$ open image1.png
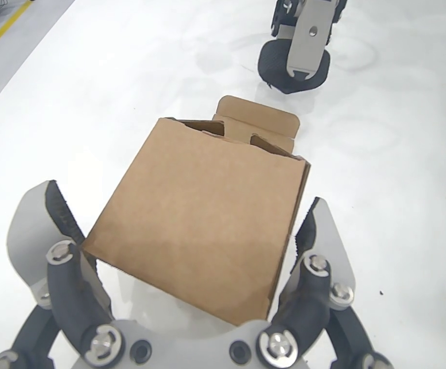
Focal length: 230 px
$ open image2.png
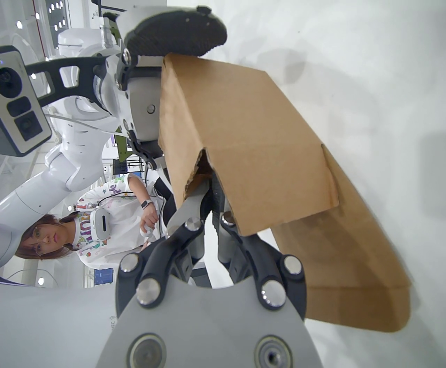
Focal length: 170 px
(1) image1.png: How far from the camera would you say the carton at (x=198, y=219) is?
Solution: 9.7 centimetres
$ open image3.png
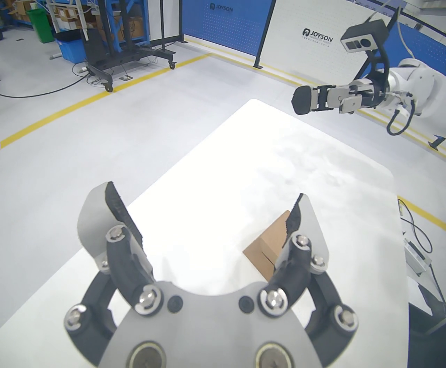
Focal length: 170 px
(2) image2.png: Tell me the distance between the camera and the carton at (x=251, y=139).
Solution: 8.4 centimetres
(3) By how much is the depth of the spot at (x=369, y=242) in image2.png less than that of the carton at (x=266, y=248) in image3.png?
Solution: 17.1 centimetres
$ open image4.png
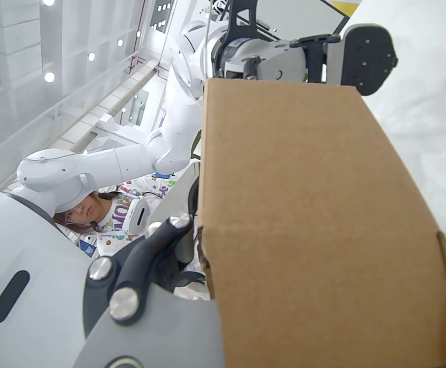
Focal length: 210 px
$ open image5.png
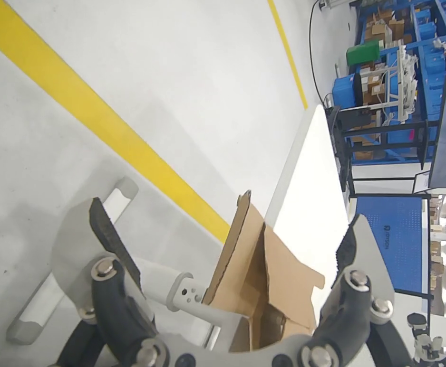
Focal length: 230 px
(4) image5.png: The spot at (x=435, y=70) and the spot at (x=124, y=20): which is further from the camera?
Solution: The spot at (x=435, y=70)
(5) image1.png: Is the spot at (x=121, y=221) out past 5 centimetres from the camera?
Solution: Yes
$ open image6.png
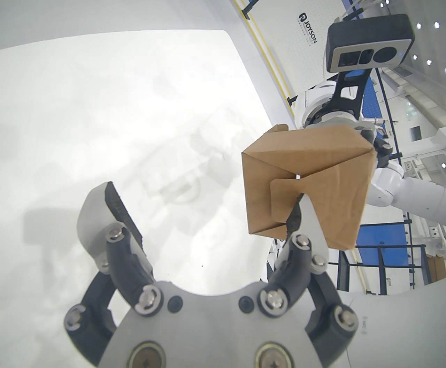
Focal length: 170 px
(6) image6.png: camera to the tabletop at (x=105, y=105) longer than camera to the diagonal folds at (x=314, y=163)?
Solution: Yes
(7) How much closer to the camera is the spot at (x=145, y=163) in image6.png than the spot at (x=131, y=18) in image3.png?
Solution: 179.3 centimetres
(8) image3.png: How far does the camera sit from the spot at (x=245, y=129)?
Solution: 53.8 centimetres
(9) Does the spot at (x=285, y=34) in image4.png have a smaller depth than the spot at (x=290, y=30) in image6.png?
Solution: Yes
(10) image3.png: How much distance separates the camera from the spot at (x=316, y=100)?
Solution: 30.6 centimetres
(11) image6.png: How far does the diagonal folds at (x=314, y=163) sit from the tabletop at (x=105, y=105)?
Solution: 27.4 centimetres
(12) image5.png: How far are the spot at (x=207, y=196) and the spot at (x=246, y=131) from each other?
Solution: 49.1 centimetres
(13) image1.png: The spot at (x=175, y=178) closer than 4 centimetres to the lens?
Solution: No
